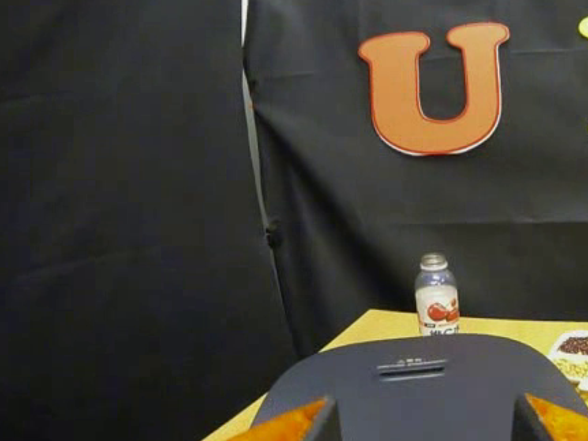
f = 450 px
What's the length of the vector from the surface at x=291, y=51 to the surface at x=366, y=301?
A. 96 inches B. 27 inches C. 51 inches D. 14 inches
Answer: B.
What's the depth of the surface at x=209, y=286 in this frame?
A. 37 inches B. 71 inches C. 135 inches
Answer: A.
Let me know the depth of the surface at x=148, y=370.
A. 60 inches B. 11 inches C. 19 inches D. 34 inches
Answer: D.
